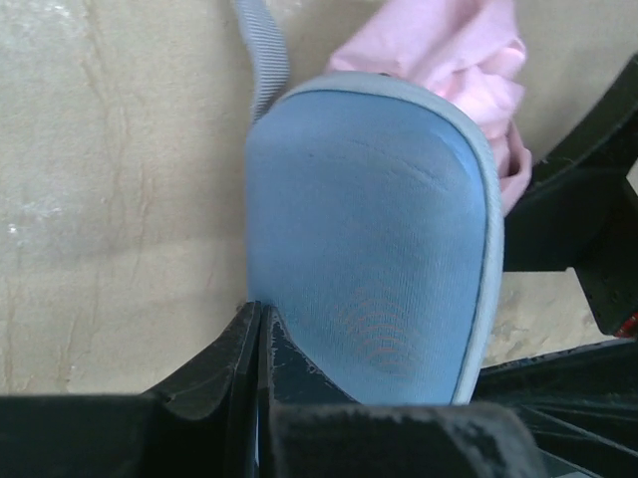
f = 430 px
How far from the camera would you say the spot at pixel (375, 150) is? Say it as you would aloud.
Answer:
One hundred eighteen millimetres
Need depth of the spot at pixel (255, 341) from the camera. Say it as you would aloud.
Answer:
One hundred four millimetres
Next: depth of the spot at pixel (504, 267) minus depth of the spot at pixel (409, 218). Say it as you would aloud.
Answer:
Eighty-eight millimetres
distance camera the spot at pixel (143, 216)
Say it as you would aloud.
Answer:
One hundred sixty-nine millimetres
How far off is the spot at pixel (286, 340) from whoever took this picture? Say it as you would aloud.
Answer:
One hundred six millimetres
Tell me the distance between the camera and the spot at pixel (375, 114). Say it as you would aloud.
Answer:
One hundred seventeen millimetres
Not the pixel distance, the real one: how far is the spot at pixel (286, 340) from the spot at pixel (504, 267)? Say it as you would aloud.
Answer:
One hundred thirty-nine millimetres
